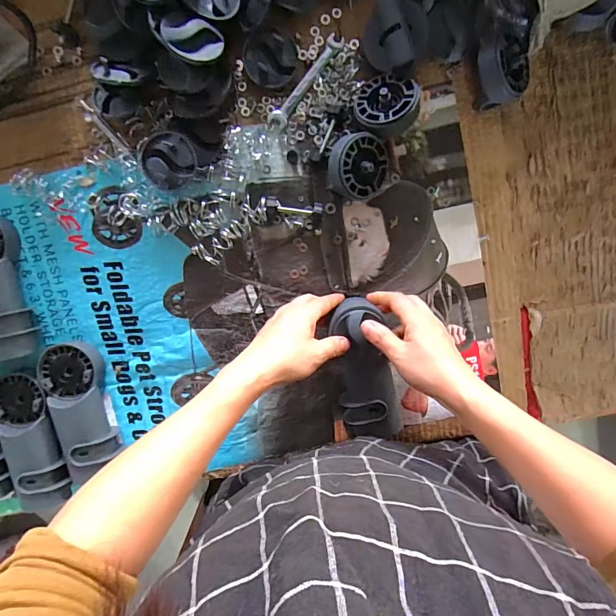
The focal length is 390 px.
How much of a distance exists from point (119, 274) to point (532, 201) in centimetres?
48.3

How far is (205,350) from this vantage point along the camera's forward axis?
1.524 ft

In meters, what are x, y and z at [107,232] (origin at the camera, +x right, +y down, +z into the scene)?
(-0.230, -0.086, 0.444)

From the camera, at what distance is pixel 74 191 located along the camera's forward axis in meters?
0.433

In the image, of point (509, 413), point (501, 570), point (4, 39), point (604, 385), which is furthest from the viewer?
point (604, 385)

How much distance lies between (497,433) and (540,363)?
20.8 centimetres

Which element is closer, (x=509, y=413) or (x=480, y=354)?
(x=509, y=413)

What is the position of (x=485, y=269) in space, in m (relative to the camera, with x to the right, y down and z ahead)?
(0.208, -0.045, 0.456)

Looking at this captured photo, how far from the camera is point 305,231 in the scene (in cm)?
44.4

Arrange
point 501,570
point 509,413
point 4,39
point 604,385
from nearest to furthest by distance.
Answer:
point 501,570 < point 509,413 < point 4,39 < point 604,385

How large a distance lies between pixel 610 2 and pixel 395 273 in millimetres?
332

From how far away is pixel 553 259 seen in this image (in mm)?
454

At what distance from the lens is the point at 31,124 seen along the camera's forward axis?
42.8 centimetres

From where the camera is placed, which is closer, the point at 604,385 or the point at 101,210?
the point at 101,210

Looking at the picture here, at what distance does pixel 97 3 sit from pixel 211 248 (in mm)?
263

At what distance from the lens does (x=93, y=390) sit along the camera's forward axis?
0.447 metres

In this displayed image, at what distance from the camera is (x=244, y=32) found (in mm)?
406

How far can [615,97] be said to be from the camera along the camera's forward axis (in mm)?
430

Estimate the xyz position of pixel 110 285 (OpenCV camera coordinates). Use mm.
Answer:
(-230, -26, 452)

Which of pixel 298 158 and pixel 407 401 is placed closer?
pixel 298 158

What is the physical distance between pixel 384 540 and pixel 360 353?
0.831 feet

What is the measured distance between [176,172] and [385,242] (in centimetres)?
24.1

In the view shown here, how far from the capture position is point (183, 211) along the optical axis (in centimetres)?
43.4
